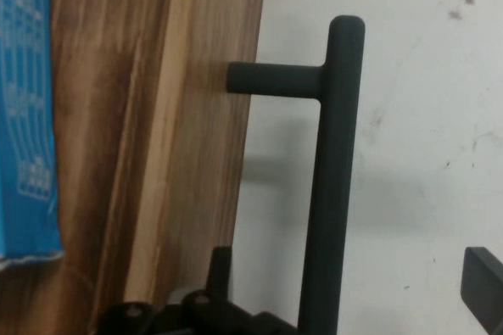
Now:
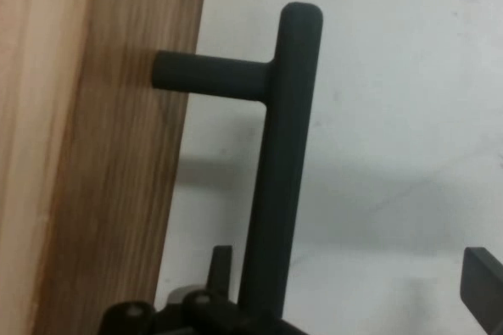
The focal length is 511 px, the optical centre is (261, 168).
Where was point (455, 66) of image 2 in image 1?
out of view
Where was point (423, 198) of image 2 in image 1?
out of view
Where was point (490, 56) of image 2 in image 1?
out of view
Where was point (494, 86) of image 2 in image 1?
out of view
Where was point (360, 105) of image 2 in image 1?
out of view
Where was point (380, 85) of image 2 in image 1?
out of view
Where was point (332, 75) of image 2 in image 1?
out of view
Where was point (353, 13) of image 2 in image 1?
out of view
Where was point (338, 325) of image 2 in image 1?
out of view
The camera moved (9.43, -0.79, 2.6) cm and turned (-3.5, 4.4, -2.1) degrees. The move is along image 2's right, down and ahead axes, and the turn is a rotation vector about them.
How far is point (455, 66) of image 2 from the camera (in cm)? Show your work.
Match in image 1: out of view, so can't triangulate
Depth by eye ≈ 24.1 cm
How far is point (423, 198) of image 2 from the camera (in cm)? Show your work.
Match in image 1: out of view, so can't triangulate
Depth by eye ≈ 23.5 cm
